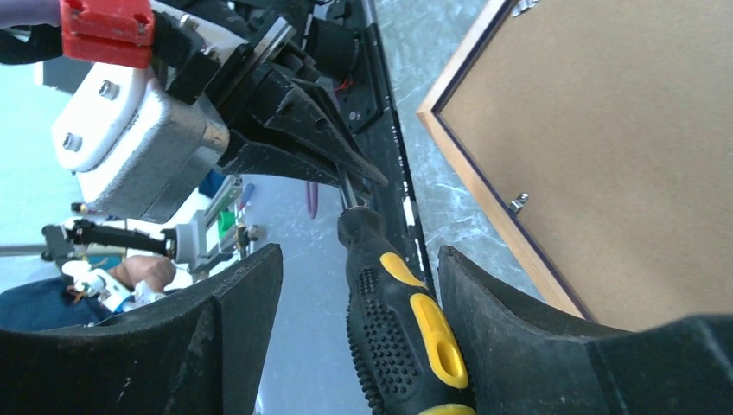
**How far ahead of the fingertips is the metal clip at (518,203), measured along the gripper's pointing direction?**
3.8 in more.

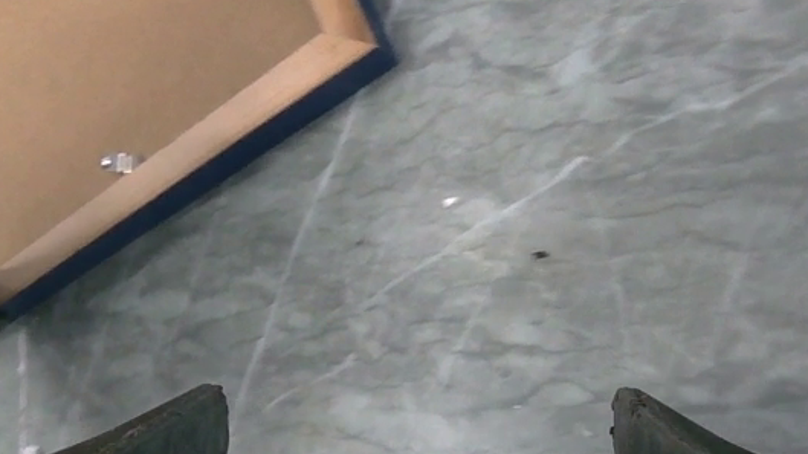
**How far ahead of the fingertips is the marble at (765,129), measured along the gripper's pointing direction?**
3.3 in more.

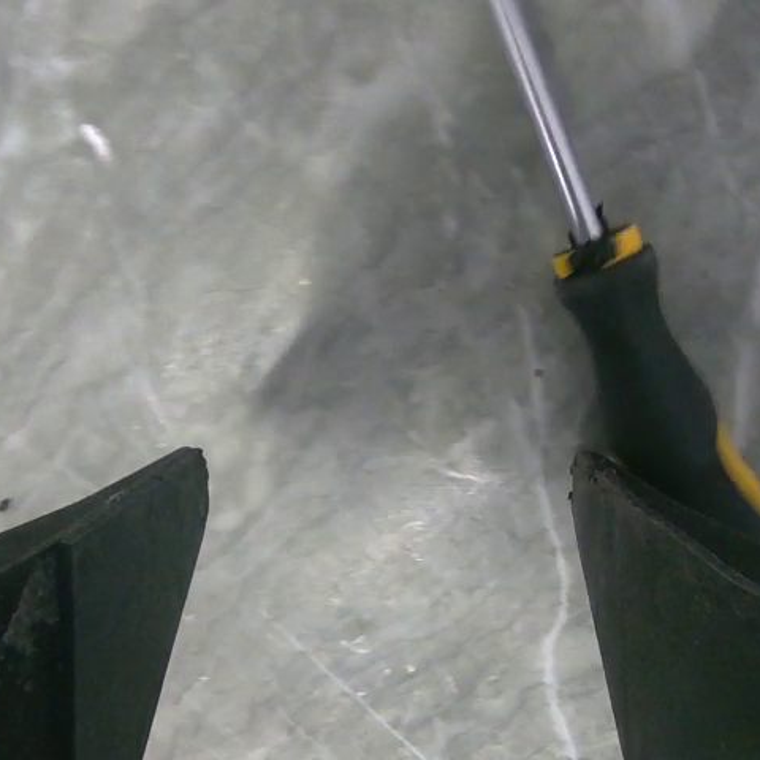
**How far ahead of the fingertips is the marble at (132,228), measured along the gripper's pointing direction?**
1.7 in more.

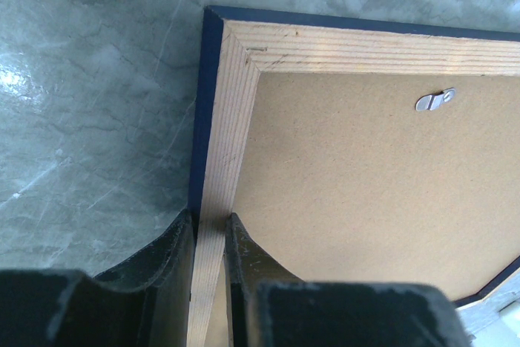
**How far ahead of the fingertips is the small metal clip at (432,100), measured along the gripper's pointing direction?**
1.8 in more.

